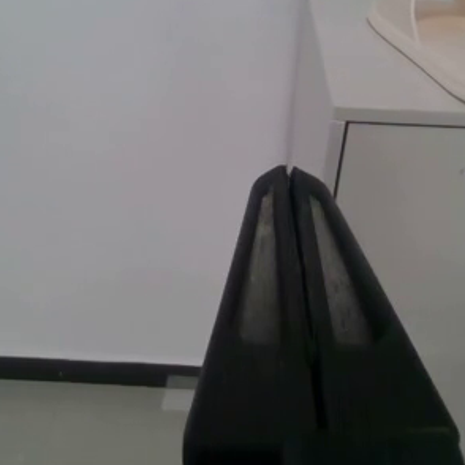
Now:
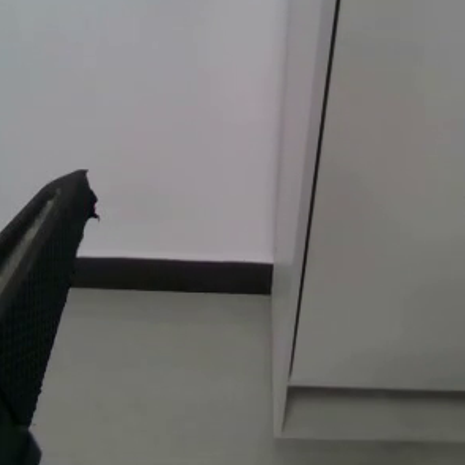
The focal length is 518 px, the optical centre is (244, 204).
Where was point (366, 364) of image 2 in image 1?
out of view
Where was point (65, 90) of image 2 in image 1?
[89, 244]
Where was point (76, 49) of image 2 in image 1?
[100, 216]
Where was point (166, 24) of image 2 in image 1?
[179, 200]
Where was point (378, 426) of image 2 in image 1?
out of view
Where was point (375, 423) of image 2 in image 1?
out of view
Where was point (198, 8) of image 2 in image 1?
[206, 191]
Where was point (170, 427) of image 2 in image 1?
out of view
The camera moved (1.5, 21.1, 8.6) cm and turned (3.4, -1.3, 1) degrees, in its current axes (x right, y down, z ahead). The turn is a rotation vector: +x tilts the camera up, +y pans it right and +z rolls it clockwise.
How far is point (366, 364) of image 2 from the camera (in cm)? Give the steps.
In image 1: out of view, so can't triangulate
Depth ≈ 49.1 cm
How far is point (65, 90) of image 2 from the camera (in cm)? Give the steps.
In image 1: (89, 244)
Lens distortion: small
With the camera's turn undone = (89, 244) rotated by (-3.4, 1.3, -1) degrees = (102, 277)
Parallax in y = 277 − 90 = 187 px
Pixels from centre = 277 − 204 = 73 px
Depth = (focal length × move down − pixels from centre × move ahead) / parallax = (518 × 21.1 − 73 × 8.6) / 187 = (10929.8 − 627.8) / 187 = 10302 / 187 = 55.1 cm
